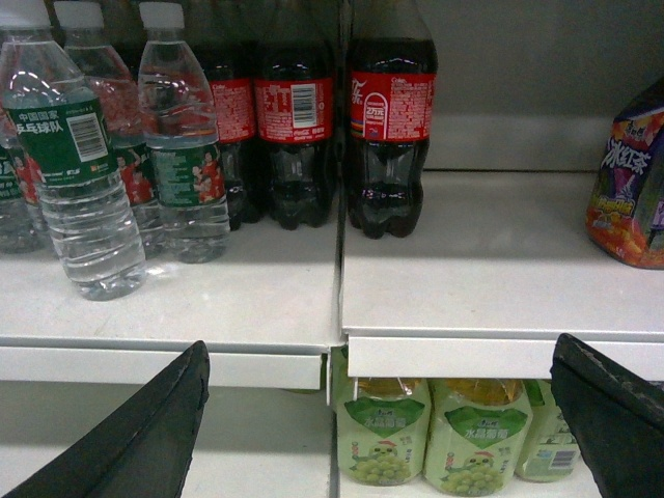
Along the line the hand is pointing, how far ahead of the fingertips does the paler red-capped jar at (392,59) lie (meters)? 0.326
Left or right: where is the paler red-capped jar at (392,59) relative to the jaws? right
